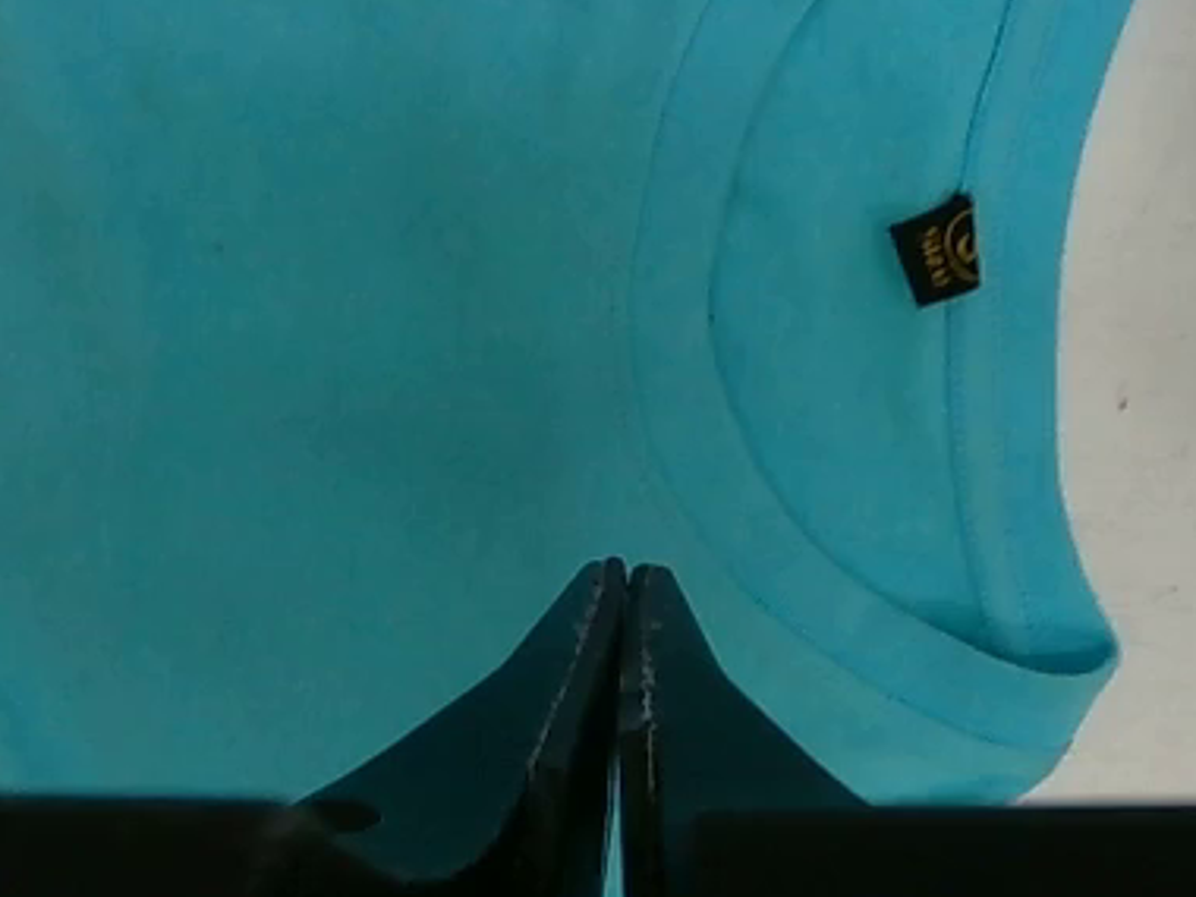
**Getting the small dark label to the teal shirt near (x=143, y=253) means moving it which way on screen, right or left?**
left

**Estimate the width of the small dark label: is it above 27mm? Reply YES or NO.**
NO.

